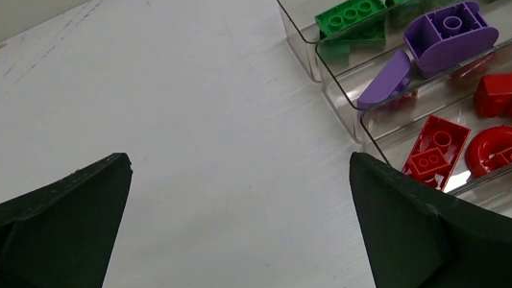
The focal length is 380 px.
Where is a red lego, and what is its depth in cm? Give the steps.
Location: (501, 94)
Endpoints: (504, 74), (504, 115)
Span in the image = 115 - 74 = 41 px
Physical span ≈ 3.3 cm
Distance from the camera = focal length * physical span / span in the image = 380 * 3.3 / 41 = 30.6 cm
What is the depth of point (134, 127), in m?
0.40
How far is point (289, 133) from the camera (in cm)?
35.2
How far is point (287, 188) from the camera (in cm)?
32.5
